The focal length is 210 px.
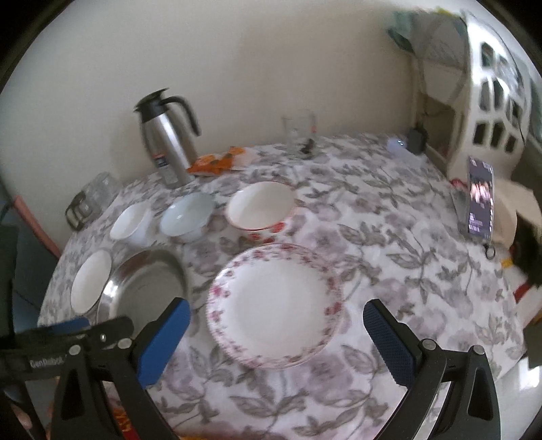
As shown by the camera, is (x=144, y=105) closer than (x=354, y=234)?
No

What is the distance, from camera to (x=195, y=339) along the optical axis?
10.32 inches

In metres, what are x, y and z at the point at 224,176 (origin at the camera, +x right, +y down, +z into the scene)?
(-0.131, -0.159, 0.511)

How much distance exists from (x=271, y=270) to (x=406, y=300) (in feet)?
0.68

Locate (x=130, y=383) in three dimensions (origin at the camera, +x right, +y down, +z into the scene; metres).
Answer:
(-0.047, 0.047, 0.042)

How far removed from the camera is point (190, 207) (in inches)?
15.88

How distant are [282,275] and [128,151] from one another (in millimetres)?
729

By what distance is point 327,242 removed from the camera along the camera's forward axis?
329mm

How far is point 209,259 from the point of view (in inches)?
13.82

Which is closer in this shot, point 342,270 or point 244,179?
point 342,270

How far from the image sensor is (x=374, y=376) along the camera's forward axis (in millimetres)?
192

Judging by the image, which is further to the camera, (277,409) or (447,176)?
(447,176)

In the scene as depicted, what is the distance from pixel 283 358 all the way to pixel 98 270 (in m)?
0.50

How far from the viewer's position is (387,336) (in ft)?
0.25

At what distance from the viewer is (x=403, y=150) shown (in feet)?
1.40

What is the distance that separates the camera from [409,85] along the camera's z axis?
1.412 feet

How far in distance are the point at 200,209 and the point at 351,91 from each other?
0.56 m

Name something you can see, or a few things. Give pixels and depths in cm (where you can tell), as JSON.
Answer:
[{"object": "phone", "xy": [479, 200]}, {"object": "drinking glass", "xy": [300, 134]}, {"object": "glass jar", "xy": [98, 190]}, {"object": "small white plate", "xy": [90, 281]}, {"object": "white bowl", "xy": [130, 222], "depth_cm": 42.5}, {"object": "red-rimmed bowl", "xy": [261, 205], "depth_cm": 38.8}]
